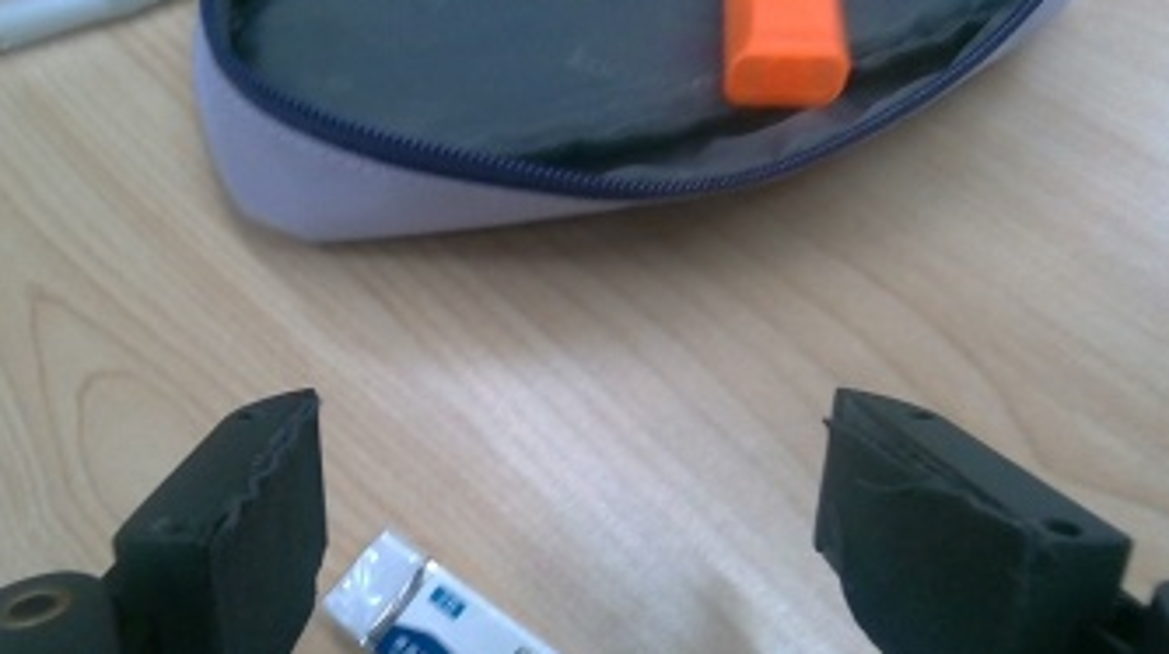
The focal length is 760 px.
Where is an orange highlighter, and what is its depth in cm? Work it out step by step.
Position in the image: (789, 64)
Opposite edges: (726, 41), (845, 41)
Size in pixels = 845 - 726 = 119 px
Physical size: about 2.3 cm
Depth = focal length * physical size / size in pixels = 760 * 2.3 / 119 = 14.7 cm
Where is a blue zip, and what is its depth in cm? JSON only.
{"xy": [442, 159], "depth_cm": 13.7}
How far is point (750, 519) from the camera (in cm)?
13.8
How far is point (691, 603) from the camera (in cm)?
13.2
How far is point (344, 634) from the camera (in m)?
0.131
